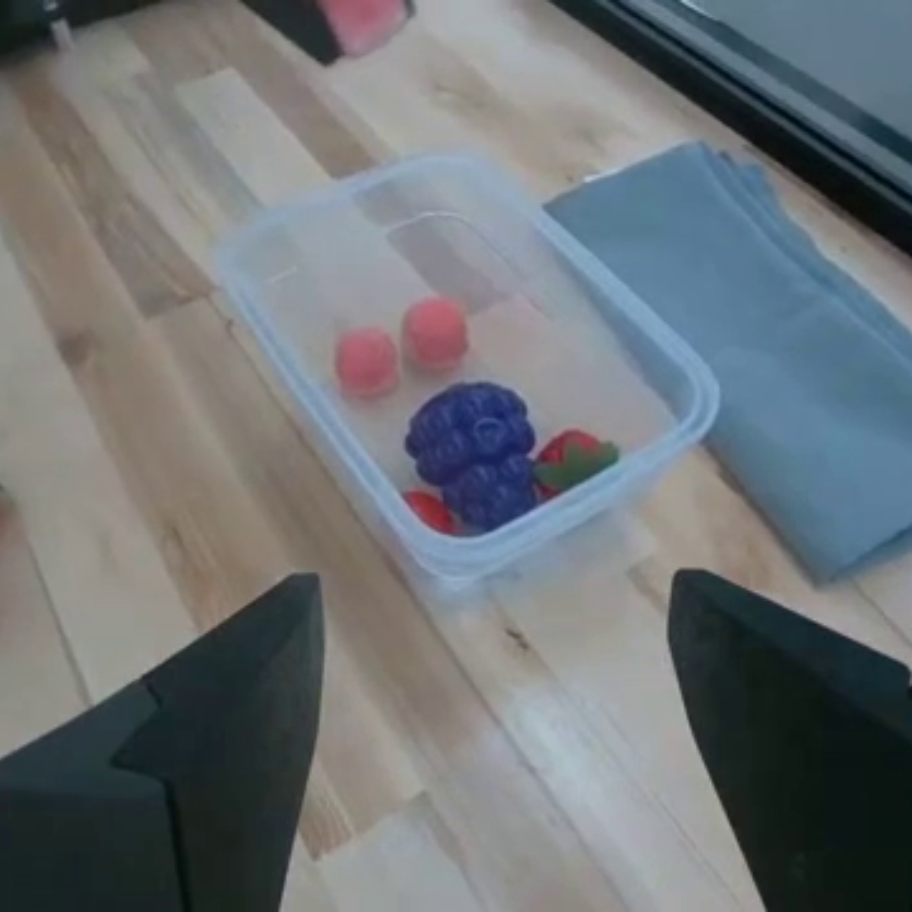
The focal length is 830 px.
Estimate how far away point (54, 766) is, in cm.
5.9
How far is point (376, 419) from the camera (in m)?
0.37
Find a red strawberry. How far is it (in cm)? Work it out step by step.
Location: (578, 454)
Endpoints: (537, 474), (603, 441)
Size in pixels = √((603 − 537)² + (474 − 441)²) = 74 px
True size ≈ 2.9 cm
Depth = focal length × true size ÷ size in pixels = 830 × 2.9 ÷ 74 = 32.5 cm
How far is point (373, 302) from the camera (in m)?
0.41
